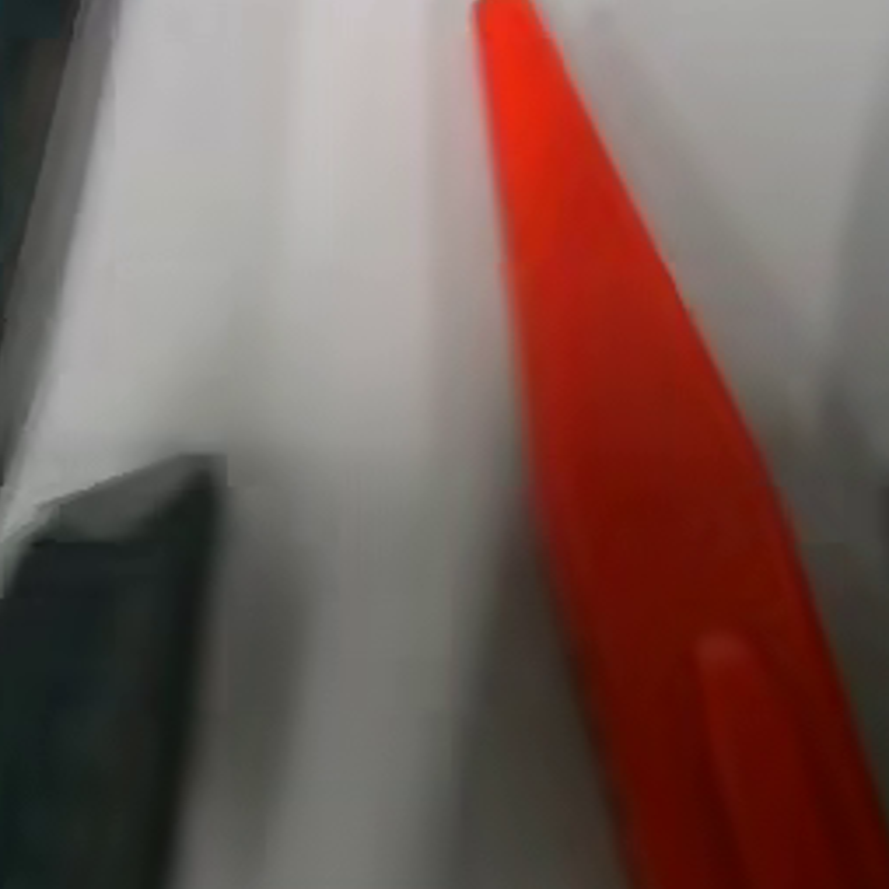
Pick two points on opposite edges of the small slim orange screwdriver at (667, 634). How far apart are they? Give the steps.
True size ≈ 1.7 cm
Opposite edges: (572, 660), (812, 595)
Size in the image = √((812 - 572)² + (660 - 595)²) = 249 px
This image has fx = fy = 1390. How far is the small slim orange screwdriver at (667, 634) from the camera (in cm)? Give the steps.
Depth = focal length × true size / size in the image = 1390 × 1.7 / 249 = 9.5 cm
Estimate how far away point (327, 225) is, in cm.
11.1
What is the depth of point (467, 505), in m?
0.102
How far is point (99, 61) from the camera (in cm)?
11.5
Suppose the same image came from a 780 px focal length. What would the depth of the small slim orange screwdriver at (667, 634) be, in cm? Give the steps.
Depth = focal length × true size / size in the image = 780 × 1.7 / 249 = 5.3 cm
